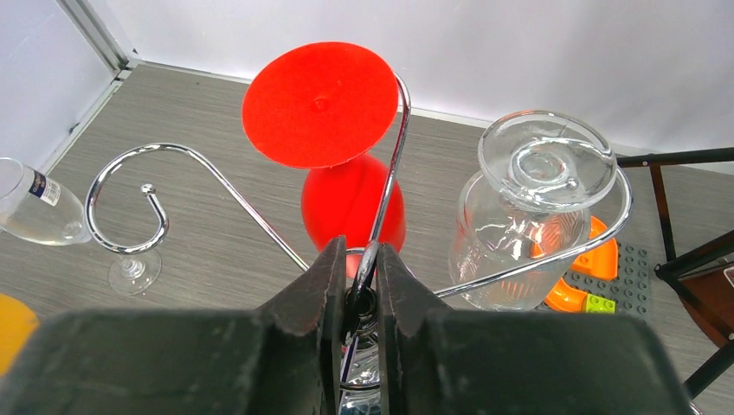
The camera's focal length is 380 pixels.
Of the point at x=306, y=390 and the point at x=106, y=89, the one with the larger depth is the point at x=106, y=89.
The point at x=5, y=202 is at a depth of 311 mm.
The camera is separated from the point at x=153, y=137 by 611 mm.
The distance from the camera to the point at x=192, y=282 comes out to 489 mm.
